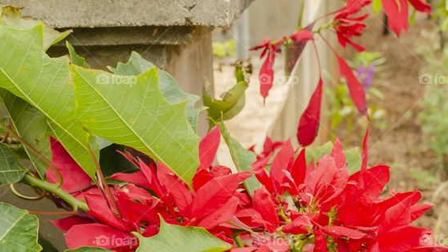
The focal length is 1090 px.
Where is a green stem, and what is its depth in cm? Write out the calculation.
Pixel: (56, 192)
Edges: (24, 176), (90, 209)
Apparent span = √((90 - 24)² + (209 - 176)²) = 74 px
Physical span ≈ 6.5 cm
Depth = focal length × physical span / apparent span = 1090 × 6.5 / 74 = 95.7 cm
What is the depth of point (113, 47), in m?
1.233
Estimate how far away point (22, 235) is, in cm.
89.7
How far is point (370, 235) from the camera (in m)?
0.907
